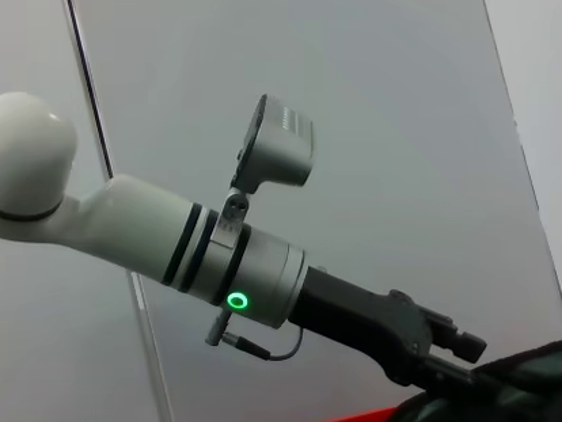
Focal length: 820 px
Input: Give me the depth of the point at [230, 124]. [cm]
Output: About 78.4 centimetres.
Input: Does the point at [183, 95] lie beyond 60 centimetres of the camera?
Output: yes
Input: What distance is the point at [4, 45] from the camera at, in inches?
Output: It's roughly 30.0 inches from the lens.
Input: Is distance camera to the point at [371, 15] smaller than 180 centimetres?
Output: yes
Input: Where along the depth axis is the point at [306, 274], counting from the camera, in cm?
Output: 51.6 centimetres.
